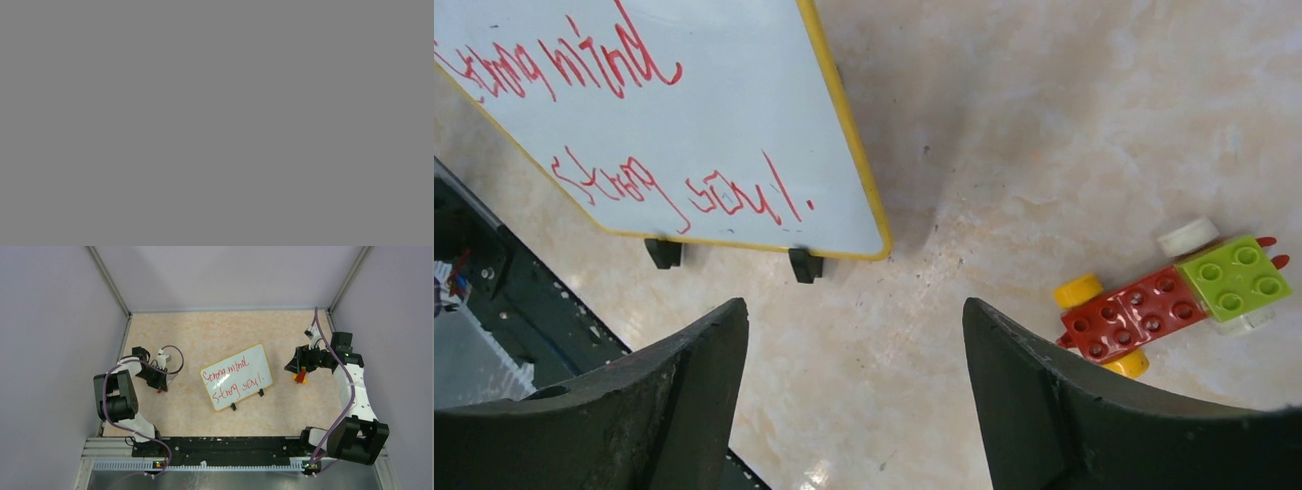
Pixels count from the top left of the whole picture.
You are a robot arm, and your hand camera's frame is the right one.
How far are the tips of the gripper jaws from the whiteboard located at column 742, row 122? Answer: It's 145 mm.
